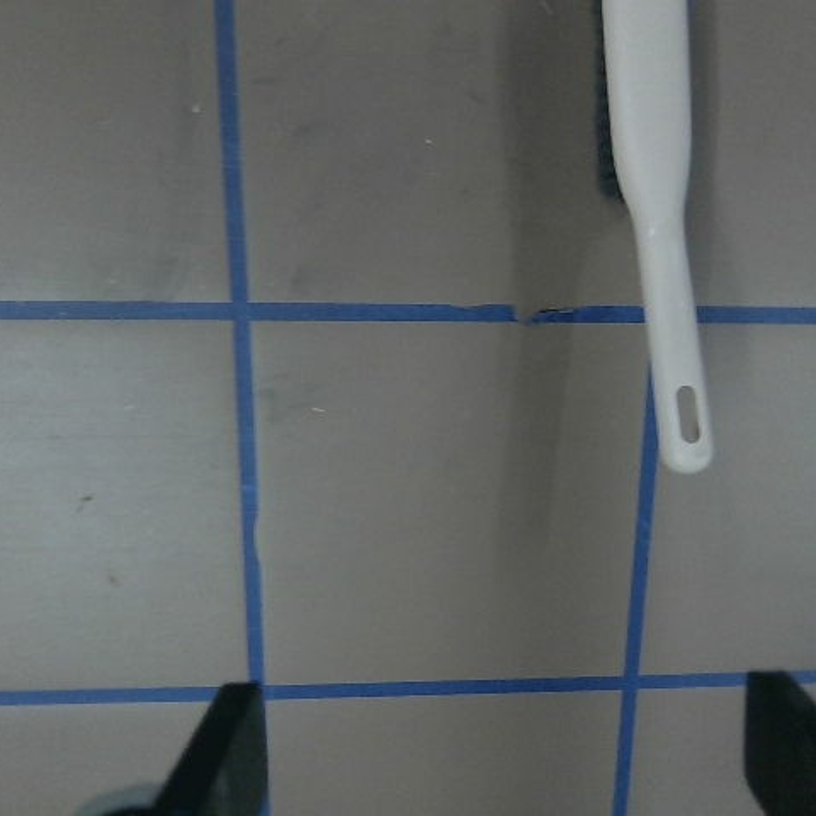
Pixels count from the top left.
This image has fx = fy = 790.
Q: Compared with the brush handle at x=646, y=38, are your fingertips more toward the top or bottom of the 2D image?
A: Bottom
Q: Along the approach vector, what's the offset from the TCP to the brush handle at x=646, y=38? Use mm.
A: Approximately 231 mm
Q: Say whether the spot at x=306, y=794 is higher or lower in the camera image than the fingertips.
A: Lower
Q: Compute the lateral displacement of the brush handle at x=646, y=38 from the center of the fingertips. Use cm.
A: Right by 8.2 cm
